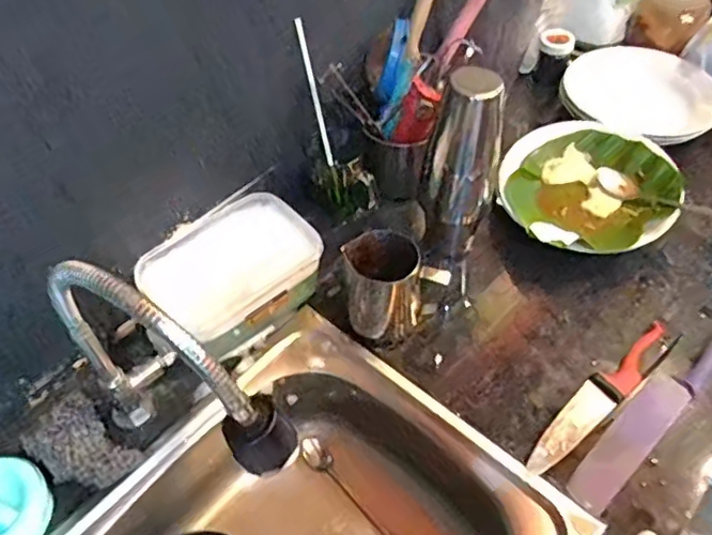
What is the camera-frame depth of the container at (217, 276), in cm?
75.1
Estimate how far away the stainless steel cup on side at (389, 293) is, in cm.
71.1
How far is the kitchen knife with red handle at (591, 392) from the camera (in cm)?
67.4
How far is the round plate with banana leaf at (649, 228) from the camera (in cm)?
83.4
